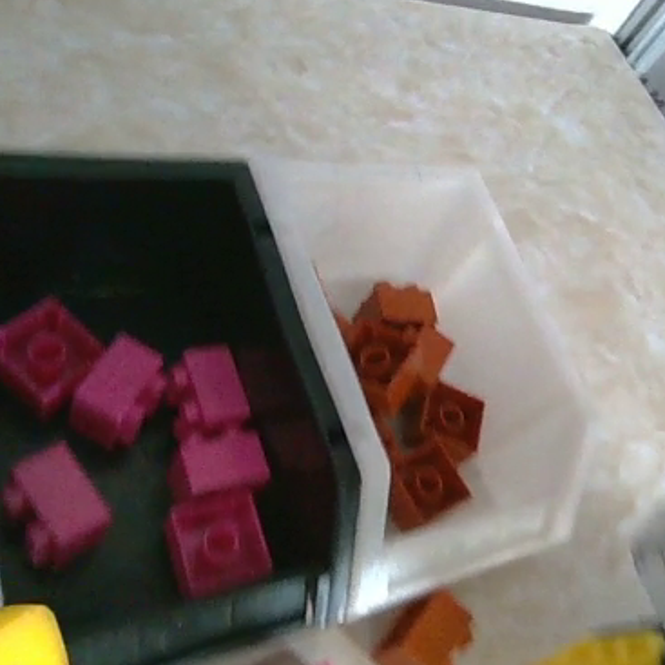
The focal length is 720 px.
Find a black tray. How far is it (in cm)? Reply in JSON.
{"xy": [156, 250], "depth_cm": 30.3}
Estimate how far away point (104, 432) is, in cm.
27.2
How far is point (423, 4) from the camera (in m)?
0.555
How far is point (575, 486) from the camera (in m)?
0.322
